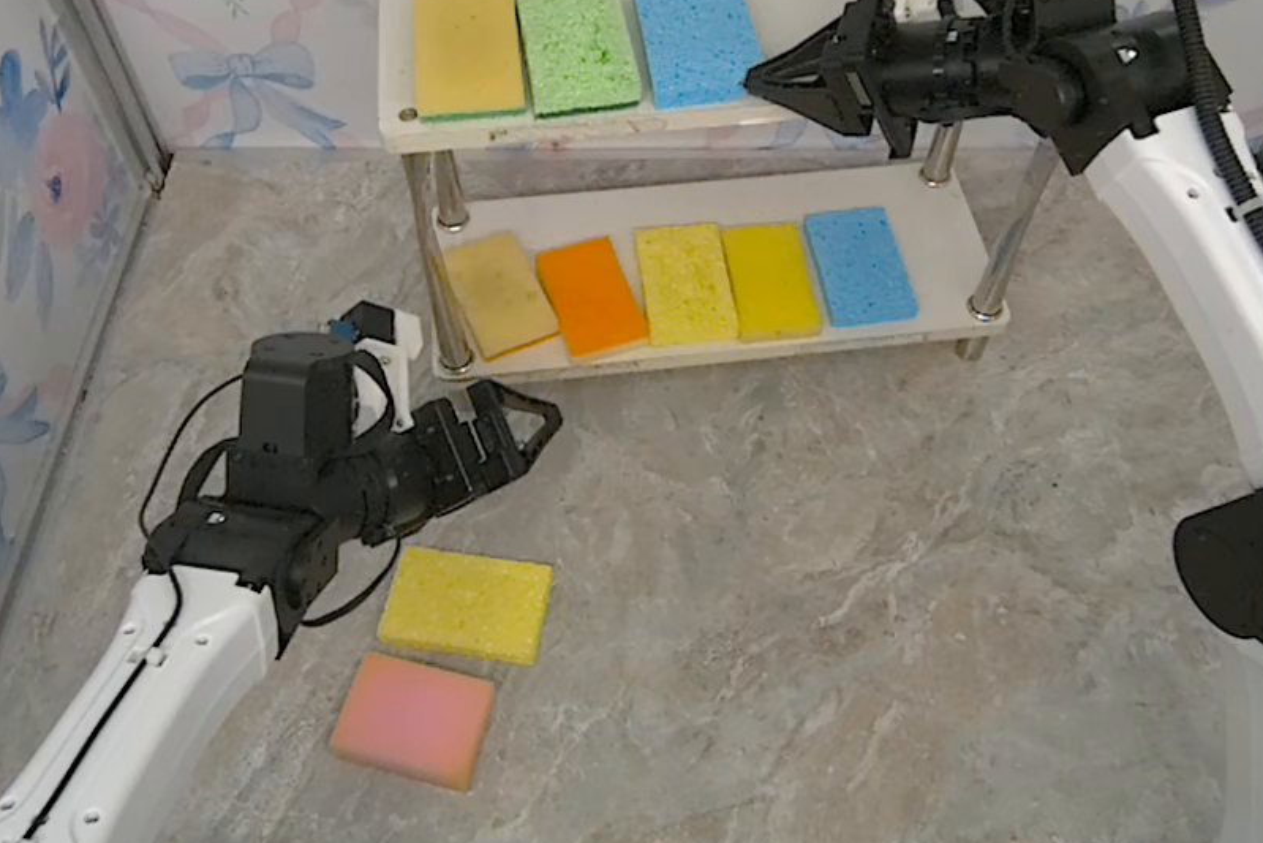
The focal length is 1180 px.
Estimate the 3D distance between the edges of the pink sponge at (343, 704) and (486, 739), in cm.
11.2
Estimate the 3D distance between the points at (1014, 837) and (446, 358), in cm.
55.4
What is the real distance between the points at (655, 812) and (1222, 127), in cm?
58.6
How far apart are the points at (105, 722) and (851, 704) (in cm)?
55.8
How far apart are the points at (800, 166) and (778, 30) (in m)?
0.41
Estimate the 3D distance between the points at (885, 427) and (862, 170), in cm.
30.9
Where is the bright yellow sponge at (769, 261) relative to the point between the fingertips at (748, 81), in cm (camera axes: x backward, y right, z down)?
-27.0, 4.1, 11.4
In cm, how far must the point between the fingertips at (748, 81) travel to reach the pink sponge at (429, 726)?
51.2
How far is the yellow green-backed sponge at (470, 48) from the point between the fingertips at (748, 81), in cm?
18.8
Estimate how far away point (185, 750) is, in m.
0.51
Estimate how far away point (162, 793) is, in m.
0.49
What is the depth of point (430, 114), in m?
0.76
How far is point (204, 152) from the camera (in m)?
1.26
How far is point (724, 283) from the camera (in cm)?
102.7
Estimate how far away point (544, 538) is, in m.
0.96
